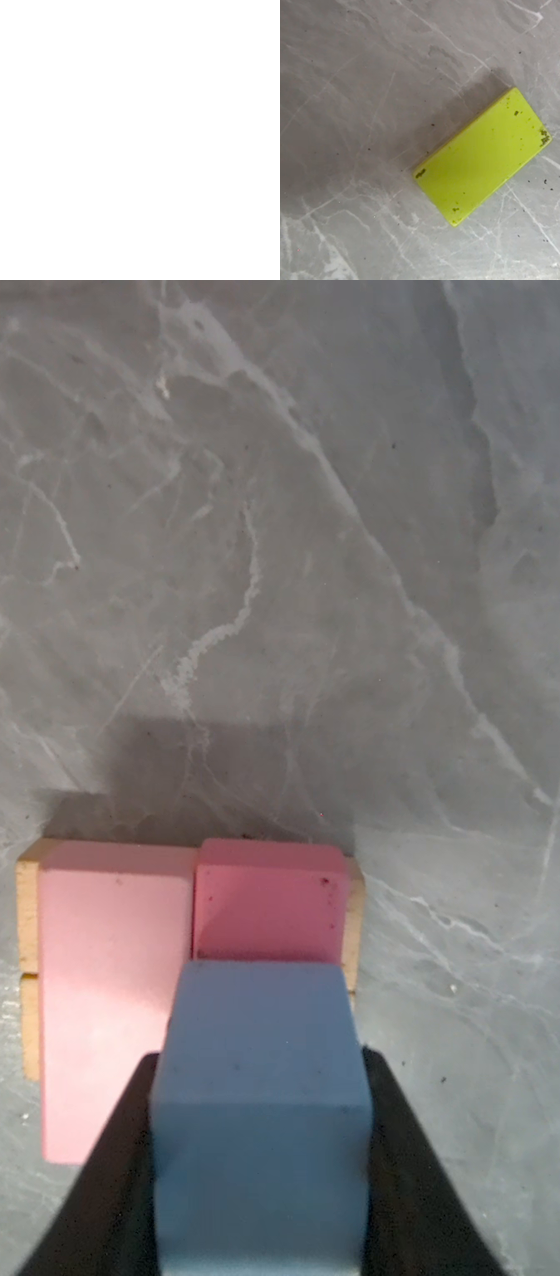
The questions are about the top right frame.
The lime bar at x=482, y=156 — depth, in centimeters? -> 14.6 cm
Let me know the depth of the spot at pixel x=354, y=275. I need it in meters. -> 0.169 m
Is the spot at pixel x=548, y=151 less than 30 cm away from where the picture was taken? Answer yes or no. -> yes
